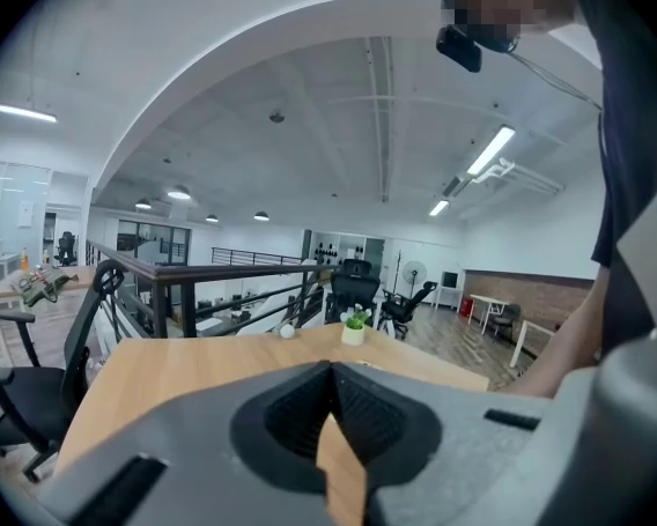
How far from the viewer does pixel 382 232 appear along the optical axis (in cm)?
520.9

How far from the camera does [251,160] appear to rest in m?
3.845

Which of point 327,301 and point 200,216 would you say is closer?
point 327,301

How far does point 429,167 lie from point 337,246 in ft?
11.028

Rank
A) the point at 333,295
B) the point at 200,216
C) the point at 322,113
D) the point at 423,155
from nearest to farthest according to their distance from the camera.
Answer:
1. the point at 333,295
2. the point at 322,113
3. the point at 423,155
4. the point at 200,216

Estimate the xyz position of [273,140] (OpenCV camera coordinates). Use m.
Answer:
(-1.128, -2.531, 3.140)

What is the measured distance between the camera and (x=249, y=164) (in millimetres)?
4035

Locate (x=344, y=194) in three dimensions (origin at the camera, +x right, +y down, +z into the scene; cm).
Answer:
(48.3, -216.2, 533.3)

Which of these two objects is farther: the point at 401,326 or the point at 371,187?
the point at 371,187

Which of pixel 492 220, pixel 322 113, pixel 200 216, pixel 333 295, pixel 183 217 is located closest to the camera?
pixel 333 295

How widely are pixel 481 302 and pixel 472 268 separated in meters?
1.141

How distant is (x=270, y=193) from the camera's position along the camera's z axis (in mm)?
5587

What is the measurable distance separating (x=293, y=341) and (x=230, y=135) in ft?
13.491

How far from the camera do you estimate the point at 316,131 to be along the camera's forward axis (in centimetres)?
286.0

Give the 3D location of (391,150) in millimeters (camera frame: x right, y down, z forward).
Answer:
(1187, -2171, 2949)

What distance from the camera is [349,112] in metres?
2.337

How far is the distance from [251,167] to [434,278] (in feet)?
20.614

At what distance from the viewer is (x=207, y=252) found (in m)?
5.589

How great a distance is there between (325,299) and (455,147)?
11.388 ft

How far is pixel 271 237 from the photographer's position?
5527 mm

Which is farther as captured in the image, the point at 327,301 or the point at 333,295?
the point at 327,301

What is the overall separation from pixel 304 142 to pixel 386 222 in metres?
3.255

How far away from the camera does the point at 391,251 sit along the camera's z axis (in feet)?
17.217
